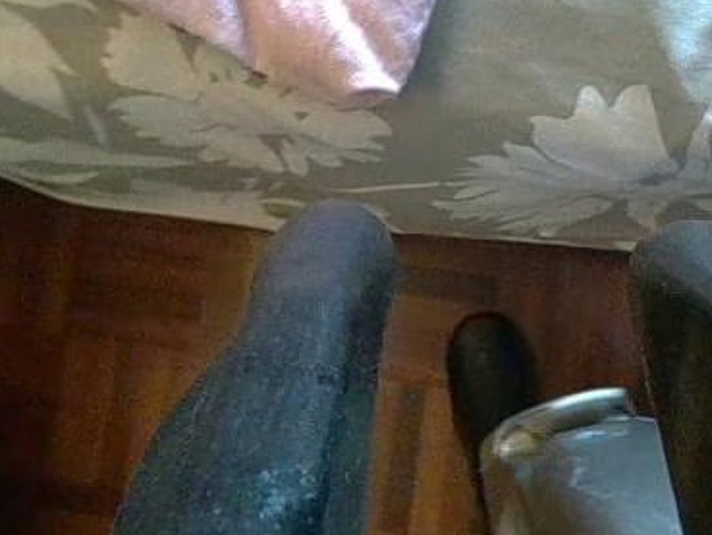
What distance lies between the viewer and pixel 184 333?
70.2 cm

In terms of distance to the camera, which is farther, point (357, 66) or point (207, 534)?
point (357, 66)

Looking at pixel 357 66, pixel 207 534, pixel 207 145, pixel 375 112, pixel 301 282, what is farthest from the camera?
pixel 207 145

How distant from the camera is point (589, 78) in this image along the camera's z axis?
24.6 cm

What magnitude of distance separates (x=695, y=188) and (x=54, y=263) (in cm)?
59.3

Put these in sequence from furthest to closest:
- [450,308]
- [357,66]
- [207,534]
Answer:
1. [450,308]
2. [357,66]
3. [207,534]

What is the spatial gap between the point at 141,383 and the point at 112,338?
1.85 inches

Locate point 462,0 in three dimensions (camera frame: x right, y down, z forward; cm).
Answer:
(3.3, -8.5, 24.0)

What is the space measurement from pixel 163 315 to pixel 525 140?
49.6 centimetres

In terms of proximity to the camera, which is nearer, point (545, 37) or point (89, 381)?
point (545, 37)

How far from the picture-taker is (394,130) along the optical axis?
28.3 centimetres

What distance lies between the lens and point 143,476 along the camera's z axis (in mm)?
64

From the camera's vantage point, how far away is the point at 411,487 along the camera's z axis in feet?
2.207

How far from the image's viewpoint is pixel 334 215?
3.78 inches

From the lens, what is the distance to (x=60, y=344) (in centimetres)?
73.1

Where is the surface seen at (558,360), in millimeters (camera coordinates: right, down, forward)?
(168, 78, 640)

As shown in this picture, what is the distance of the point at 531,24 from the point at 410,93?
0.048 meters

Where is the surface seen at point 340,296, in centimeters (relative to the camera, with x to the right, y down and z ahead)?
(-0.2, 0.3, 7.6)

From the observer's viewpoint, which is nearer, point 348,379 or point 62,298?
point 348,379

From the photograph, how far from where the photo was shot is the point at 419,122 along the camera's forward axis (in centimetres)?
27.5

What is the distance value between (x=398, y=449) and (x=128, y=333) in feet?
0.845

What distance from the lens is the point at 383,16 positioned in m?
0.225
